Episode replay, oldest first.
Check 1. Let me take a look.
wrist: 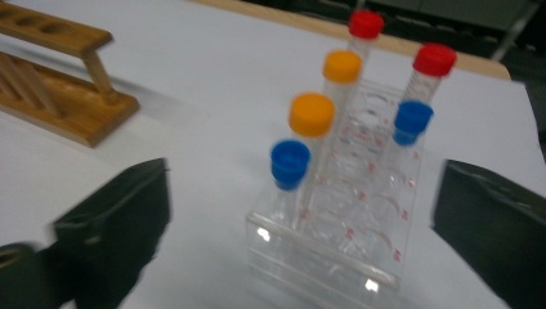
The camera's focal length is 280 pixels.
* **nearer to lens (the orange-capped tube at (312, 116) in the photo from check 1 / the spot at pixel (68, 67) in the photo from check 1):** the orange-capped tube at (312, 116) in the photo from check 1
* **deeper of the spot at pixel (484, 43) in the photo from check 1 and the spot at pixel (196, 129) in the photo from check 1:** the spot at pixel (484, 43) in the photo from check 1
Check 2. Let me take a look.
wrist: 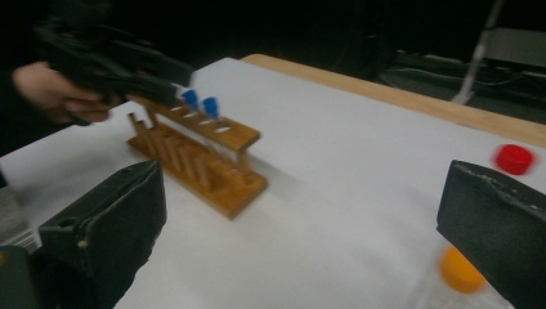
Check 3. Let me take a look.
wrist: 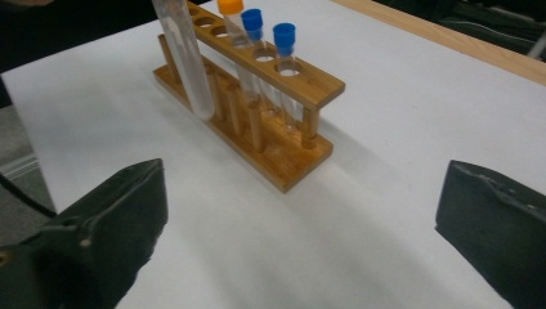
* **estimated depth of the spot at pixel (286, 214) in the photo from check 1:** 14.8 centimetres
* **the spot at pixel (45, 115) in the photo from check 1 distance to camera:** 27.1 centimetres
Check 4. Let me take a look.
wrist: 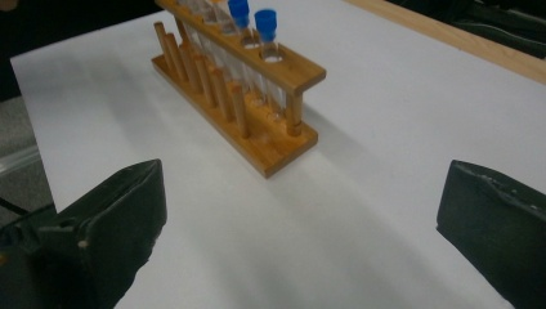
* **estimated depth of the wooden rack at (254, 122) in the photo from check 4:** 28.3 centimetres
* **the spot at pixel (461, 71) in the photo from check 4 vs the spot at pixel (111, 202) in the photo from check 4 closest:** the spot at pixel (111, 202) in the photo from check 4
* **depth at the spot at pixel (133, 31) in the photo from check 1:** 42.2 centimetres
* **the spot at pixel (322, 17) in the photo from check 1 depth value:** 187.3 centimetres
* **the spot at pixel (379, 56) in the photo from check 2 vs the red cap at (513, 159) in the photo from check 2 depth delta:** 147.9 centimetres
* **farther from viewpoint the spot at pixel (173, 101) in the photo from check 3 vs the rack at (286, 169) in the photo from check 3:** the spot at pixel (173, 101) in the photo from check 3
